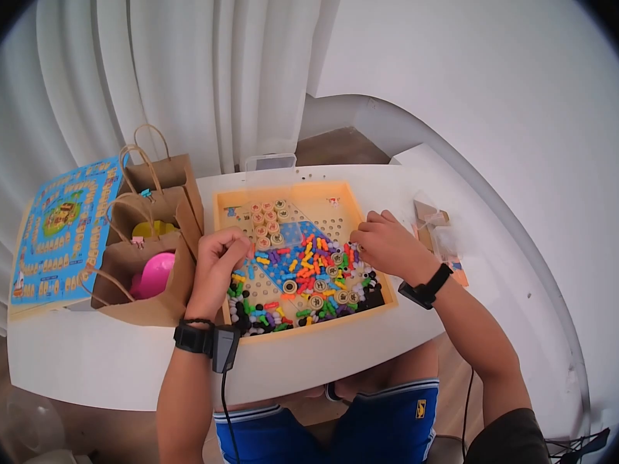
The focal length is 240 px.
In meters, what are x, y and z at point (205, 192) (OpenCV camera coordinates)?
(-0.231, -0.090, 0.491)

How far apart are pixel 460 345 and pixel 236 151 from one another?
3.350ft

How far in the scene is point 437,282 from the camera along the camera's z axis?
317mm

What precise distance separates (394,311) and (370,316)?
0.148 feet

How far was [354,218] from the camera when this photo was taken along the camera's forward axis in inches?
20.41

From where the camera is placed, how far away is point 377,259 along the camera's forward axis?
37.7 centimetres

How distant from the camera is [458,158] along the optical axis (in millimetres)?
1364

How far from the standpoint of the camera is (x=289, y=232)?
1.556ft

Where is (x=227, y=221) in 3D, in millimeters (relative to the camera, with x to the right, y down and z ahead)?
(-163, -23, 459)

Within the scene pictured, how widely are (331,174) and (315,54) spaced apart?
65.5 centimetres

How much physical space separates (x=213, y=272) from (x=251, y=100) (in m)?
0.761

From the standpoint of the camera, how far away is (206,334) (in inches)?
11.18

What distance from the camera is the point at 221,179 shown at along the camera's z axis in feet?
1.683

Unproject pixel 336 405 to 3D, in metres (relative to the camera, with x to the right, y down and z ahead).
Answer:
(0.119, 0.733, 0.810)

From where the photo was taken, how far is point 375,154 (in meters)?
1.745

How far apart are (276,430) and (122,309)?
36.0 centimetres

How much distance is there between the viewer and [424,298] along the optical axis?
32.6cm

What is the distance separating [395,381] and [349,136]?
1.786 m

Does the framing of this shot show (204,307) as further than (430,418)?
No

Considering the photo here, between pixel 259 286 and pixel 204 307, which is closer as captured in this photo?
pixel 204 307
